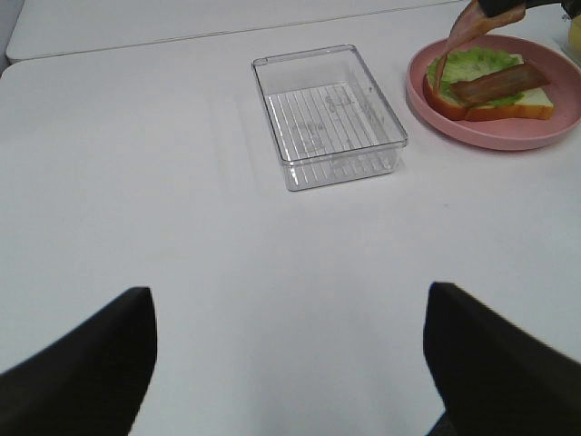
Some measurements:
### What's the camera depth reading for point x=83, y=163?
~50.9 cm

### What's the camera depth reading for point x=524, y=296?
~38.9 cm

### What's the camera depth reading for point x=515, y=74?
~54.5 cm

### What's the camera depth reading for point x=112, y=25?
~71.0 cm

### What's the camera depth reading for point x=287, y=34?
~68.3 cm

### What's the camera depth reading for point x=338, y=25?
~69.6 cm

